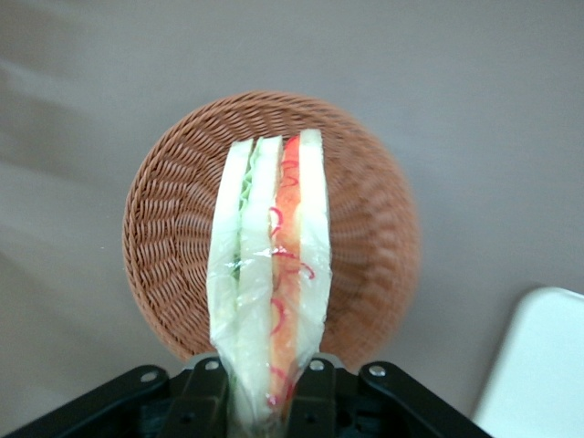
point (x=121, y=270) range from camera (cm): 42.5
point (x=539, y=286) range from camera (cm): 35.7
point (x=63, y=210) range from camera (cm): 43.1
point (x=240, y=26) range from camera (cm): 38.3
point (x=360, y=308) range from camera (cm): 35.3
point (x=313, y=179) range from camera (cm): 15.0
